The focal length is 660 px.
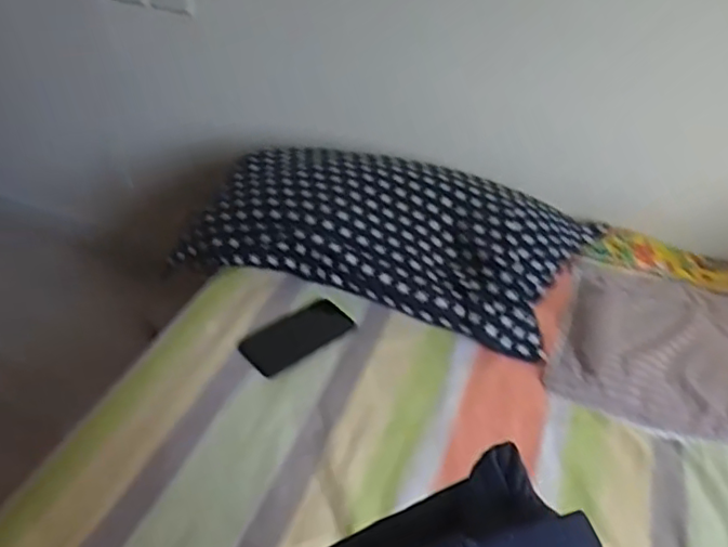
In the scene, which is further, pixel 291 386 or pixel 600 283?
pixel 600 283

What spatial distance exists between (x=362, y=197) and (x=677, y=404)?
57.2cm

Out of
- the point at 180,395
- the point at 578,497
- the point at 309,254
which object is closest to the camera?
the point at 578,497

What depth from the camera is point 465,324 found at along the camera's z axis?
0.97m

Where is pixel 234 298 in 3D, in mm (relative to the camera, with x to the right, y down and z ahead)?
(-202, 39, 1027)

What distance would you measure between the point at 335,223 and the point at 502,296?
285mm

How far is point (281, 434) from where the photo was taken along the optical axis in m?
0.82

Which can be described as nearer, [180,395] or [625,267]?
[180,395]

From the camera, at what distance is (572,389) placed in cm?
90.9

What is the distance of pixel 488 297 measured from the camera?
0.98 m

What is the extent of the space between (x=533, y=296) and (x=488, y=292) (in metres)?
0.09

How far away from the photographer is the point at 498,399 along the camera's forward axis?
0.90 m

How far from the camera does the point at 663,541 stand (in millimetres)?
752

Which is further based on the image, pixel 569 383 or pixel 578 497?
pixel 569 383

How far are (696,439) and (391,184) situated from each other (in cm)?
61.0

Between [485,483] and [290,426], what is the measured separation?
47.9 cm

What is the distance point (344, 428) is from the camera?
2.743 feet

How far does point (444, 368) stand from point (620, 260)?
45.6cm

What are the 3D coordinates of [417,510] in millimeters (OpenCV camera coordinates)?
(30, 136, 377)

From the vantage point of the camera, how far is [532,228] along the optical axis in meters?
1.10

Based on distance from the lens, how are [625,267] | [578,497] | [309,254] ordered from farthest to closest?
[625,267], [309,254], [578,497]

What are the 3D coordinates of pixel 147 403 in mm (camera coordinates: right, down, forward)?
(-282, 170, 862)

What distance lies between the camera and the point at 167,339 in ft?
3.15
